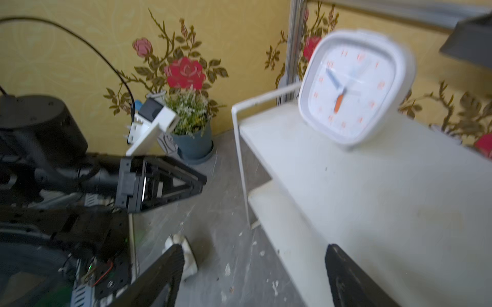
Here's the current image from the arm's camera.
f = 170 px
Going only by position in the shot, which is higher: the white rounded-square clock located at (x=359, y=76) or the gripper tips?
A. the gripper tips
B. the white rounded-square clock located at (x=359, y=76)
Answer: B.
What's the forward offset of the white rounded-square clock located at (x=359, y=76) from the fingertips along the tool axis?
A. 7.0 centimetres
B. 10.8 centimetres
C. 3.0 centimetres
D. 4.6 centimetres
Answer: B.
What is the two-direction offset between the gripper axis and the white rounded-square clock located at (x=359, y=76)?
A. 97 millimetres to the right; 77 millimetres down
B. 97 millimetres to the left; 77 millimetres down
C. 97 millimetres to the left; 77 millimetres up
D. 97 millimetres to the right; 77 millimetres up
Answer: D.
